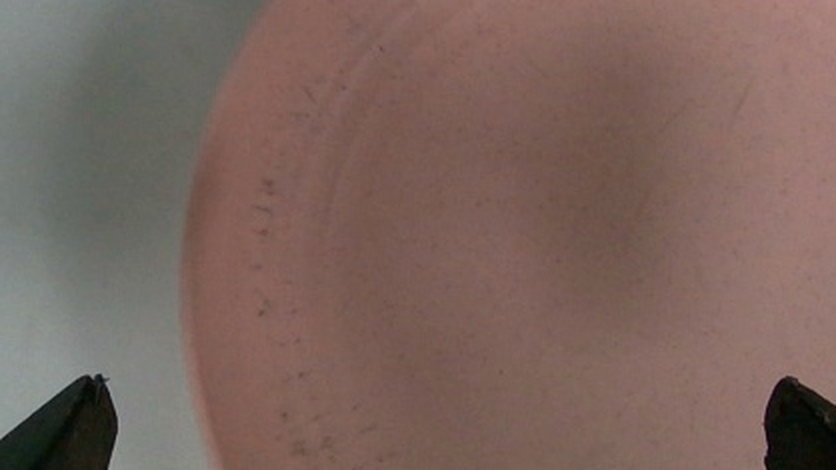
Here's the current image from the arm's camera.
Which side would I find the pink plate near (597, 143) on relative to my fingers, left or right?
Right.

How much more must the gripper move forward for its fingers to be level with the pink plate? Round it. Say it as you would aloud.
Ten centimetres.

